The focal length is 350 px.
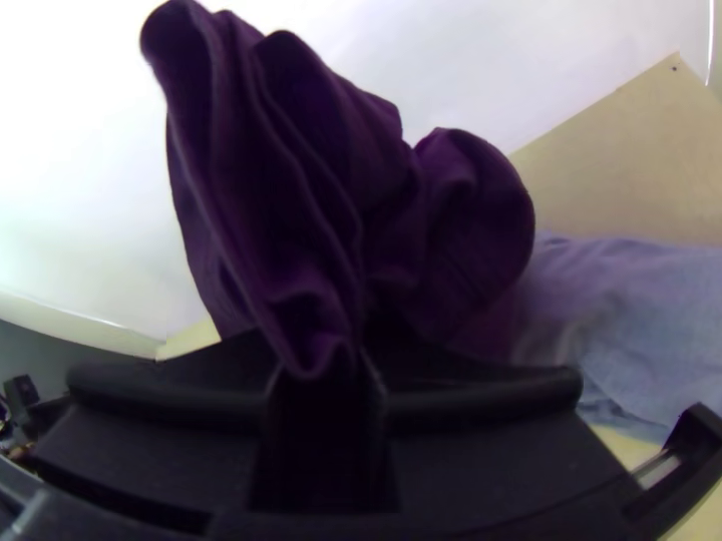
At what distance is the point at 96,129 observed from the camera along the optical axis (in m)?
0.334

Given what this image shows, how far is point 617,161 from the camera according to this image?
26.3cm

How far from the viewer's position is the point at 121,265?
0.665 meters

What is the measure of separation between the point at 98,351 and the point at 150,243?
1.291 meters

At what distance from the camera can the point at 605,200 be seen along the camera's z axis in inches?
10.58

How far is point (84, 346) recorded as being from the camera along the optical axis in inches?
51.66

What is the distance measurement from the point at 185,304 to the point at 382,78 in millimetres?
819

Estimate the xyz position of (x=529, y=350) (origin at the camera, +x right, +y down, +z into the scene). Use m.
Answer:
(0.137, 0.067, 0.250)

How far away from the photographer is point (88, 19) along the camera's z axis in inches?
7.94

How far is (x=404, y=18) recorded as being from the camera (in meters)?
0.296

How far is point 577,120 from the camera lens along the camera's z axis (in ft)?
0.974

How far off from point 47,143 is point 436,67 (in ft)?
1.842

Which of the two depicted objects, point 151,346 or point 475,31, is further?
point 151,346

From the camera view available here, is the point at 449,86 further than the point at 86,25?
Yes

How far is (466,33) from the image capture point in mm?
318

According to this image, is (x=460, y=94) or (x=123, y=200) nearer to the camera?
(x=460, y=94)

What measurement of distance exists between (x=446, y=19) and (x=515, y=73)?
0.443ft

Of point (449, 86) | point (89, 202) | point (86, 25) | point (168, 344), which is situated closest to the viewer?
point (86, 25)

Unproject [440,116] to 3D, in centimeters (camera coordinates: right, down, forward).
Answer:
(11.4, -20.9, 43.4)

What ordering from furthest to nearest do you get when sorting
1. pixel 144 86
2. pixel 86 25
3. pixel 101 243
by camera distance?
pixel 101 243
pixel 144 86
pixel 86 25

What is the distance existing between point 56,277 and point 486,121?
106.3 centimetres

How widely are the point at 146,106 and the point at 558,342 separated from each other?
1.643 ft

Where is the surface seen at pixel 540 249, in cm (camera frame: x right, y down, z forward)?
(16.2, -1.4, 27.9)
